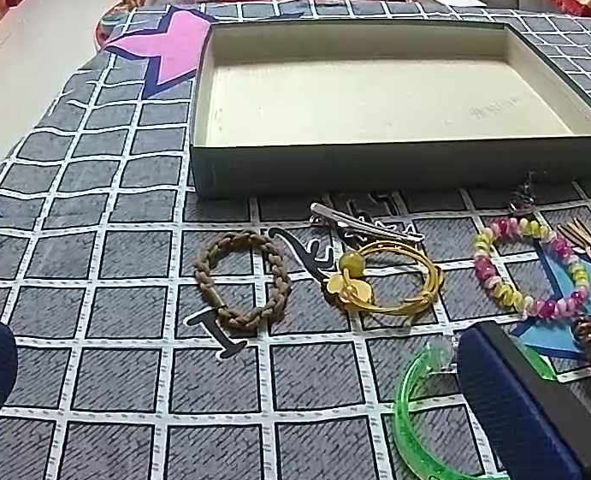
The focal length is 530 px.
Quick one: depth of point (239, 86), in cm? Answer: 42 cm
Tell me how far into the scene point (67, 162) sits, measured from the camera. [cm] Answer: 34 cm
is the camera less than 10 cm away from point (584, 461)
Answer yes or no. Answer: yes
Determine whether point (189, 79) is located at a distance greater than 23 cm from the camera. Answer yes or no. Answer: yes
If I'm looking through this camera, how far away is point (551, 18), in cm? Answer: 58 cm
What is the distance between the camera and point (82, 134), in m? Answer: 0.37 m
